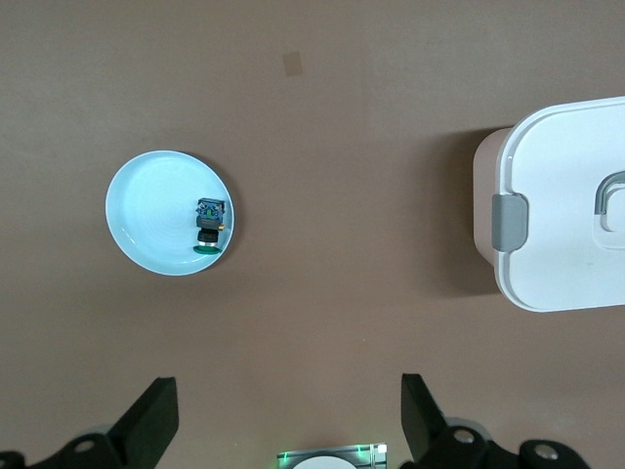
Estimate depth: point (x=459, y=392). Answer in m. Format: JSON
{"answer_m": 0.652}

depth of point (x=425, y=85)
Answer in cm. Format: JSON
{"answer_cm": 52.3}

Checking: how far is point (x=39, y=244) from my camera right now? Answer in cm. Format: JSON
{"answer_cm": 57.5}

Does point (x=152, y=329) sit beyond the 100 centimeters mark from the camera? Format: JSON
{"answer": false}

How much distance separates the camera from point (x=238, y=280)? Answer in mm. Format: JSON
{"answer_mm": 594}

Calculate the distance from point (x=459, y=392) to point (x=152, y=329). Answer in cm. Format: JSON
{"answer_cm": 52.9}

